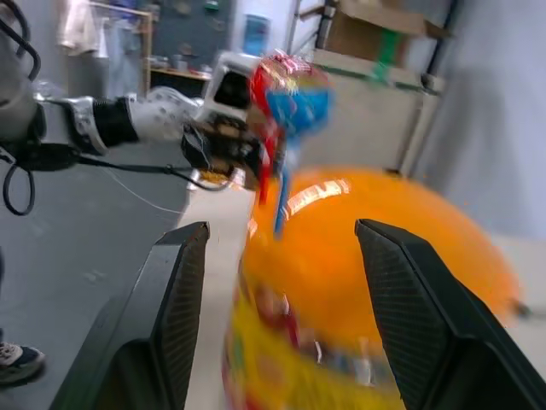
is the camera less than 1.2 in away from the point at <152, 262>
No.
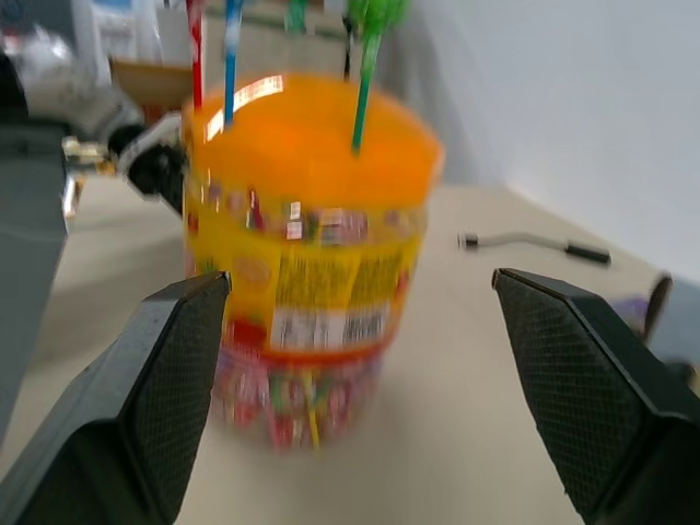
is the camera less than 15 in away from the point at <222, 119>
Yes.
